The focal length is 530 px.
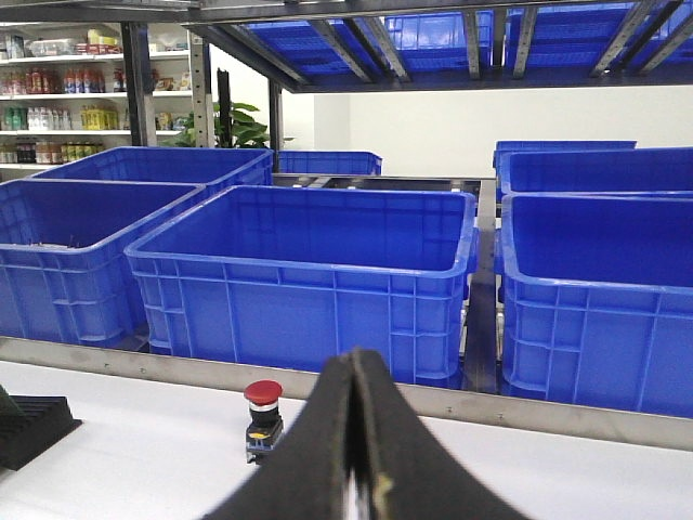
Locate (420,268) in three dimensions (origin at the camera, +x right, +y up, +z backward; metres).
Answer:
(0.114, -0.032, -0.866)

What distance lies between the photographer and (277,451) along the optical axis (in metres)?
0.078

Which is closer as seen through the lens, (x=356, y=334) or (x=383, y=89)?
(x=356, y=334)

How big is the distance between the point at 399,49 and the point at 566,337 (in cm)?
135.5

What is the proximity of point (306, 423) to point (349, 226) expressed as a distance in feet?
2.618

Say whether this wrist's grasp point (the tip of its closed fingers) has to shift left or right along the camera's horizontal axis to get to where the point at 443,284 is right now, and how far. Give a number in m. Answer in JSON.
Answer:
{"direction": "right", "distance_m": 0.097}

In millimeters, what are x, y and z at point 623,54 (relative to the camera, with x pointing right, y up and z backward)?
(837, 595, -1644)

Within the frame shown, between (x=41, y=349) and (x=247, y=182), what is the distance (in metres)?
0.459

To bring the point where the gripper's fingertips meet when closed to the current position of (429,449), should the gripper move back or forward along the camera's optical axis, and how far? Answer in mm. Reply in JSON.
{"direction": "back", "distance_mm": 40}

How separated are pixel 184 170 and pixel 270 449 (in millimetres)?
885

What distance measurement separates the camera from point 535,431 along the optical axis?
58.0 centimetres

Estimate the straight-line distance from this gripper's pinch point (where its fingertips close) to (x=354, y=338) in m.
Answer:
0.511

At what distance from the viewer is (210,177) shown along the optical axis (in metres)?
1.243

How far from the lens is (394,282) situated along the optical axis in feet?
1.887

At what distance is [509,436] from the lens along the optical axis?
0.574 metres

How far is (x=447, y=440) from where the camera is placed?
1.861ft

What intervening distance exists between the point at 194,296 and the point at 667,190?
838 millimetres

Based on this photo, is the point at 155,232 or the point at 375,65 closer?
the point at 155,232

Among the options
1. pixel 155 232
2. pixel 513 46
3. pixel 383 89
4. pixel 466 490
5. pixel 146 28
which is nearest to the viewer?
pixel 466 490

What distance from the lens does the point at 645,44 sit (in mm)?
1544

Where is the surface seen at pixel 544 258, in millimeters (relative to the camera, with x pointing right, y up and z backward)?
(293, -15, -807)

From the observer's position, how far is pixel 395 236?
863 millimetres

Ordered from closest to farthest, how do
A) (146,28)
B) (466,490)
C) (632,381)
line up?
(466,490) < (632,381) < (146,28)

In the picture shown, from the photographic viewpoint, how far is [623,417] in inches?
21.80

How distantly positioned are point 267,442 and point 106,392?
27.0 centimetres

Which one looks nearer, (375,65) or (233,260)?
(233,260)

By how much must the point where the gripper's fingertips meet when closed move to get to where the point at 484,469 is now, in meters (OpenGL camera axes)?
(0.130, -0.184, -0.405)
